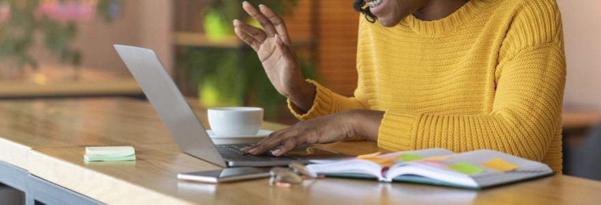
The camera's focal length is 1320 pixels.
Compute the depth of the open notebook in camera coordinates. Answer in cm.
Approx. 190 centimetres

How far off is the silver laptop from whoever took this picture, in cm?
Approx. 208 centimetres

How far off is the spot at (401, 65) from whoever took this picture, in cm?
Approx. 272 centimetres

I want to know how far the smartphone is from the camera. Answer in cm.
Approx. 194 centimetres

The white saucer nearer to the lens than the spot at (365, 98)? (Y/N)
Y

